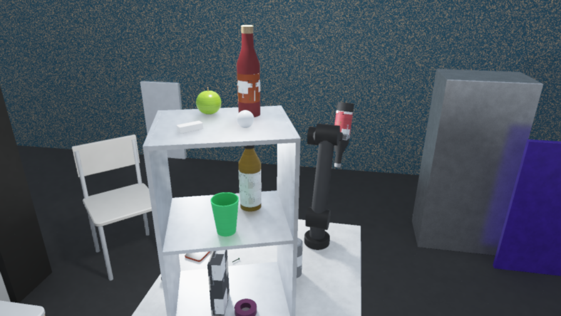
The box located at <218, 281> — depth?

I'd say 111 centimeters.

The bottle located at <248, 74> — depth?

I'd say 101 centimeters.

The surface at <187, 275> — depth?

I'd say 131 centimeters.

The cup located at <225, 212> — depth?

I'd say 100 centimeters.

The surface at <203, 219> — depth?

I'd say 111 centimeters.

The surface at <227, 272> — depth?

I'd say 119 centimeters.

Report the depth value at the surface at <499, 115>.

The camera is 256 centimeters from the surface at <499, 115>.

